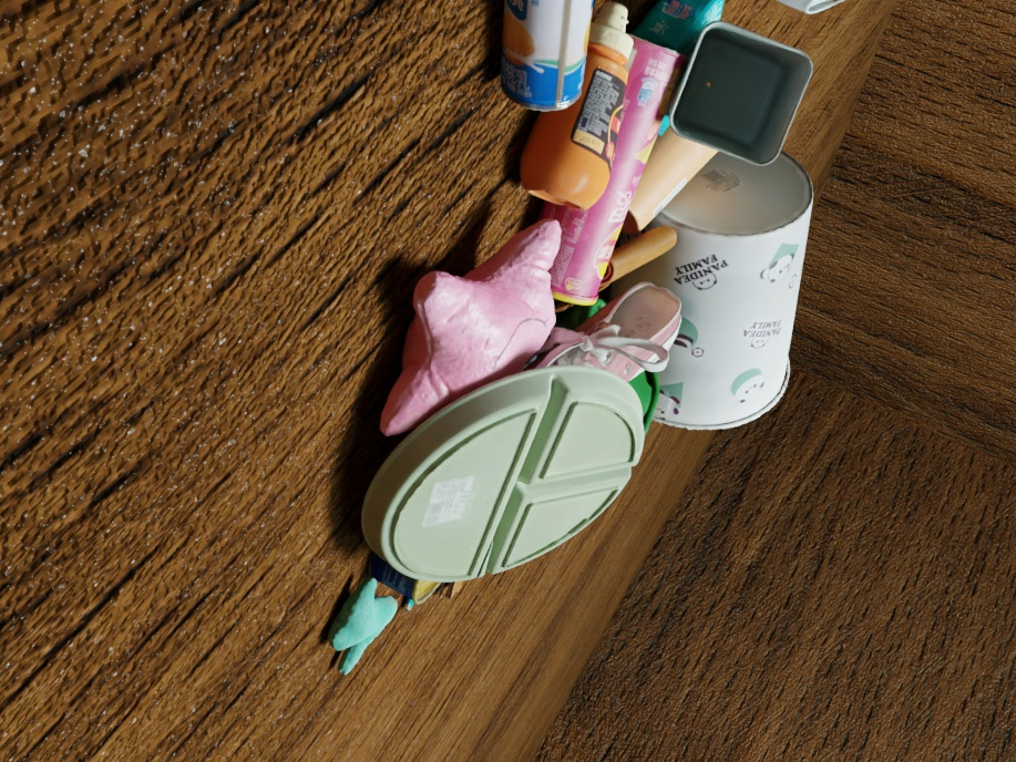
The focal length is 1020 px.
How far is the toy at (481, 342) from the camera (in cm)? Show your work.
Edge pixels: (555, 221), (386, 435)
Physical size ≈ 19.7 cm
Apparent size = √((555 − 386)² + (435 − 221)²) = 273 px
Distance from the camera = focal length × physical size ÷ apparent size = 1020 × 19.7 ÷ 273 = 73.6 cm
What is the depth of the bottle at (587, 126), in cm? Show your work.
Edge pixels: (607, 2), (566, 206)
Physical size ≈ 15.2 cm
Apparent size = √((607 − 566)² + (206 − 2)²) = 208 px
Distance from the camera = focal length × physical size ÷ apparent size = 1020 × 15.2 ÷ 208 = 74.5 cm
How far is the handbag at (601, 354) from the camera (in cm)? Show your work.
Edge pixels: (532, 358), (651, 421)
Physical size ≈ 12.7 cm
Apparent size = √((651 − 532)² + (421 − 358)²) = 135 px
Distance from the camera = focal length × physical size ÷ apparent size = 1020 × 12.7 ÷ 135 = 96.0 cm
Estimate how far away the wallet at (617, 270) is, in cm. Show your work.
Edge pixels: (555, 311), (672, 227)
Physical size ≈ 13.3 cm
Apparent size = √((672 − 555)² + (311 − 227)²) = 144 px
Distance from the camera = focal length × physical size ÷ apparent size = 1020 × 13.3 ÷ 144 = 94.2 cm
